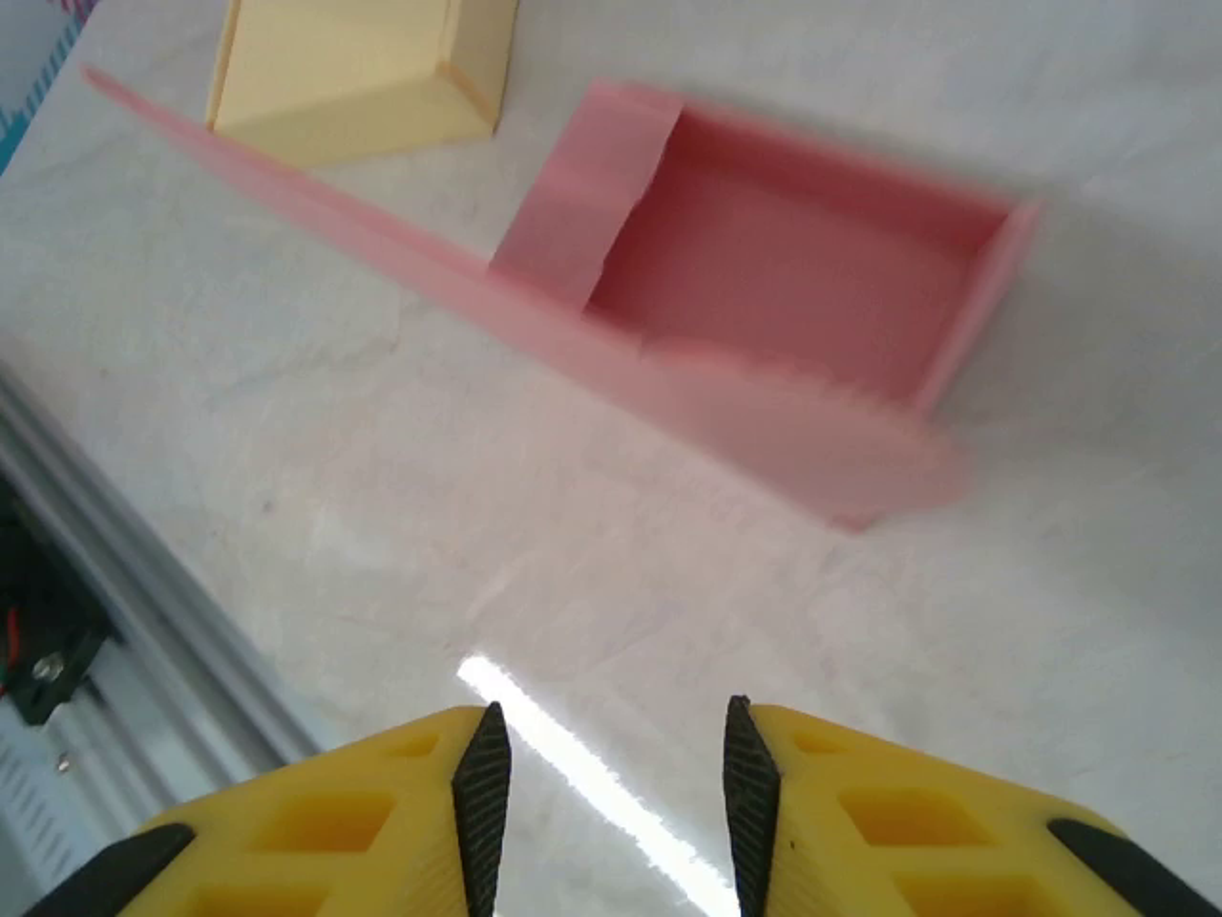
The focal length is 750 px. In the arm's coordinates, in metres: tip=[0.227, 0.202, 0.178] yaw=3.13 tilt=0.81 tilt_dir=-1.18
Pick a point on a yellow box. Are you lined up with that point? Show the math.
Yellow box: at (325, 81)
Going straight down, the gripper lands at: (812, 697)
Error right in the image ≈ -0.189 m
Error up in the image ≈ 0.272 m
Image right, in the arm's axes = (cos(yaw), sin(yaw)) = (cos(3.13), sin(3.13)) = (-1.000, 0.012)
Image up, in the arm's axes = (-sin(yaw), cos(yaw)) = (-0.012, -1.000)
Move = error right · image right + error up · image up = -0.189 · (-1.000, 0.012) + 0.272 · (-0.012, -1.000) = (0.186, -0.274) m
Target = tip + move = (0.227, 0.202) + (0.186, -0.274) = (0.413, -0.072) m
Distance to move = √(0.186² + (-0.274)²) = 0.331 m
Lined up (within 0.02 m)? 0.331 ≥ 0.02, so no
